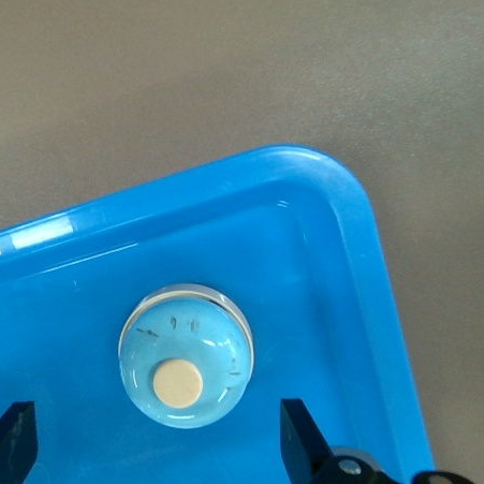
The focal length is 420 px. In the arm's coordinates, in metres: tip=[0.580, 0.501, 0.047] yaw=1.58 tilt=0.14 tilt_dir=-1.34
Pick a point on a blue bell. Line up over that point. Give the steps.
Blue bell: at (187, 355)
Where the gripper would land: (159, 403)
Offset right in the picture ≈ 0.011 m
Offset up in the picture ≈ 0.018 m
Picture right, in the arm's axes = (cos(yaw), sin(yaw)) = (cos(1.58), sin(1.58)) = (-0.009, 1.000)
Picture up, in the arm's axes = (-sin(yaw), cos(yaw)) = (-1.000, -0.009)
Move = offset right * picture right + offset up * picture up = 0.011 * (-0.009, 1.000) + 0.018 * (-1.000, -0.009) = (-0.018, 0.011) m
New position = tip + move = (0.580, 0.501) + (-0.018, 0.011) = (0.562, 0.512) m
Distance to move = sqrt((-0.018)^2 + 0.011^2) = 0.021 m
Already lined up (within 0.02 m)? 0.021 >= 0.02, so no
